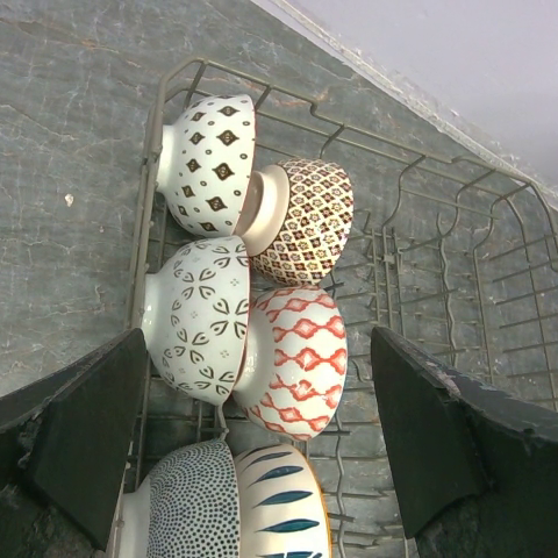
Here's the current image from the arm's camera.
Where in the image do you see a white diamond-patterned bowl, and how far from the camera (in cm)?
212,163, 30.1cm

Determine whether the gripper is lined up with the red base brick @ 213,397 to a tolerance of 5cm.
I can't tell, because I don't see any red base brick.

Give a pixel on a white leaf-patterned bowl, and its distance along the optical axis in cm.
199,320, 26.3cm

